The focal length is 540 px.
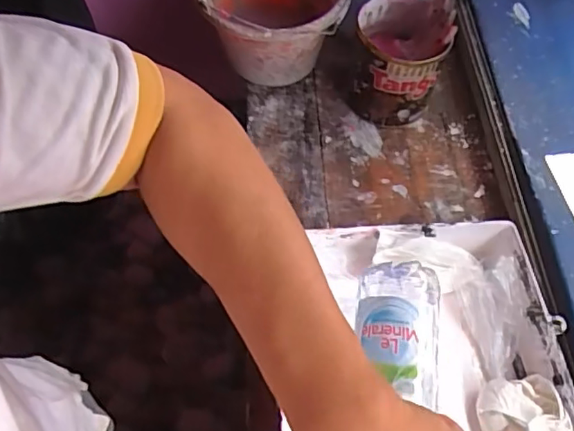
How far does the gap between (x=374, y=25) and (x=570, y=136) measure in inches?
14.77

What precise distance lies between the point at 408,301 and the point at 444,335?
0.36 meters

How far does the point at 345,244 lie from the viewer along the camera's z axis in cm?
74.1

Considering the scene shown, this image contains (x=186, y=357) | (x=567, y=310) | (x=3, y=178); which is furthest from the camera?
(x=186, y=357)

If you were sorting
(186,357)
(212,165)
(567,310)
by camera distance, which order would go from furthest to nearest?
(186,357), (567,310), (212,165)

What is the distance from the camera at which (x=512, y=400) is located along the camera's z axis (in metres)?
0.65

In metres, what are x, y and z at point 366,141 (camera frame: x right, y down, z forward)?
(0.133, -0.123, 0.887)

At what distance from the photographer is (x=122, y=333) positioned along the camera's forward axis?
149.2 cm

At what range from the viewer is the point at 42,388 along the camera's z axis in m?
0.52

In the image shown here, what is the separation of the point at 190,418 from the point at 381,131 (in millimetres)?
861

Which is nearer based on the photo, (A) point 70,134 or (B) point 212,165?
(A) point 70,134

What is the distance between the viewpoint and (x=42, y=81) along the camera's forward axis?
289 mm

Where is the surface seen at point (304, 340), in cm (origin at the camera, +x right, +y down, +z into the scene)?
(1.0, 6.8, 30.9)

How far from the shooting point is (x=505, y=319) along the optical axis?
0.70 meters

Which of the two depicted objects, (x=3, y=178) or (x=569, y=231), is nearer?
(x=3, y=178)

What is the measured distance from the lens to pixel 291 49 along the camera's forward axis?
0.84 meters

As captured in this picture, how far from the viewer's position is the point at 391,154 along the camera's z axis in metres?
0.88

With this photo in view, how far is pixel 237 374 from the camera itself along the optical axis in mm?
1351

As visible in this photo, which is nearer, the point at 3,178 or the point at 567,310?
the point at 3,178

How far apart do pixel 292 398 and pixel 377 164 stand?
0.60 m

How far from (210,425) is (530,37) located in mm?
1106

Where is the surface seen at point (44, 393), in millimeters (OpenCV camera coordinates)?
(-217, 158, 518)

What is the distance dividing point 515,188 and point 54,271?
1.18 m
